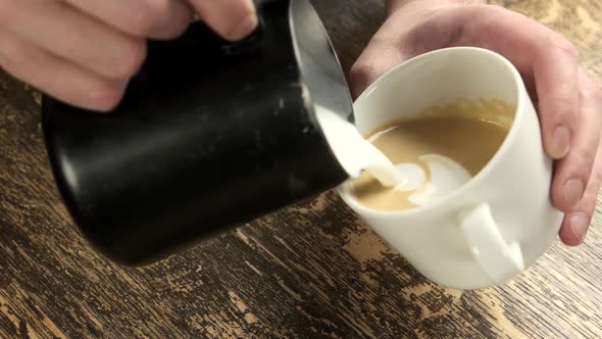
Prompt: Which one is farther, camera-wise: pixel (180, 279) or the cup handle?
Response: pixel (180, 279)

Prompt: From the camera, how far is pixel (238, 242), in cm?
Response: 53.7 cm

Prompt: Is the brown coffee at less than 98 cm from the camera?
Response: yep

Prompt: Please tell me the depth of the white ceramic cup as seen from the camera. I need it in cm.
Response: 42.2 cm

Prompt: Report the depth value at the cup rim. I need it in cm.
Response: 41.7 cm

